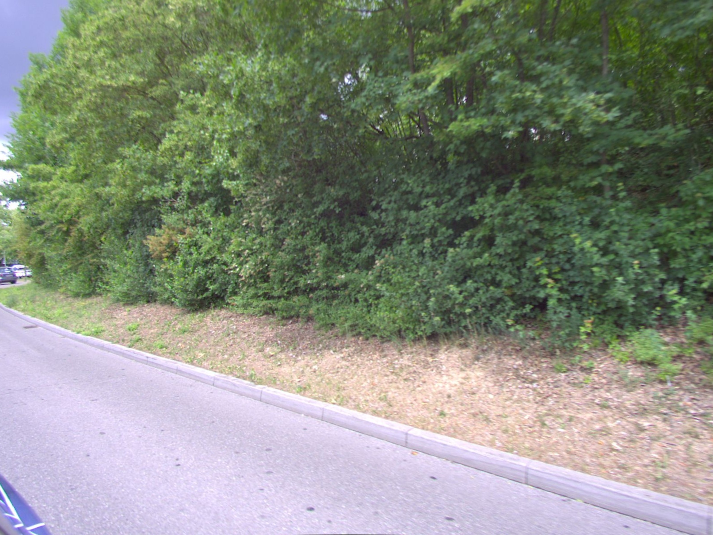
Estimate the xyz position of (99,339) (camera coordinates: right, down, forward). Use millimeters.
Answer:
(-5070, 1386, 8719)

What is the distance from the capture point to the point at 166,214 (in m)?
9.55

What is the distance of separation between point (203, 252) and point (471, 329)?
19.2 feet

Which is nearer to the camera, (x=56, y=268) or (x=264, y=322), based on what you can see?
(x=264, y=322)

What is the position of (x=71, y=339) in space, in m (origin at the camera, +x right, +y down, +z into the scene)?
(-6.07, 1.50, 9.41)

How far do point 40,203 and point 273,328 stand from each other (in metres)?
13.6

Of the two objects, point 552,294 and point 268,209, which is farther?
point 268,209

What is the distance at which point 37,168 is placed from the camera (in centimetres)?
1555

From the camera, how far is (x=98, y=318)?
11.0 metres

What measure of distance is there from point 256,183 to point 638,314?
5.97 meters

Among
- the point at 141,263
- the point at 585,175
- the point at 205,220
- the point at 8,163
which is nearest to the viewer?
the point at 585,175

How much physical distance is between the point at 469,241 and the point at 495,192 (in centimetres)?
65

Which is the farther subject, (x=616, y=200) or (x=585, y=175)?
(x=585, y=175)

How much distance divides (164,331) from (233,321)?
1382mm

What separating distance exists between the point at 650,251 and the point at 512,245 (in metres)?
1.17

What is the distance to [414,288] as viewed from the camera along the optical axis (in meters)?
5.39

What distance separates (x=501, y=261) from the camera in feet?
15.6

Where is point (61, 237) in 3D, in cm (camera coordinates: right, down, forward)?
(-1157, -114, 1727)

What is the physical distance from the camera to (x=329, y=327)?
21.9 ft

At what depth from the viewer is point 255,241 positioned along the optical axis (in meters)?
7.97

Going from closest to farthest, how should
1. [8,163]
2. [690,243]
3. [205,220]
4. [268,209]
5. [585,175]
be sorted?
[690,243]
[585,175]
[268,209]
[205,220]
[8,163]

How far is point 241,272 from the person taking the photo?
816 cm

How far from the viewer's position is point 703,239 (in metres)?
3.92
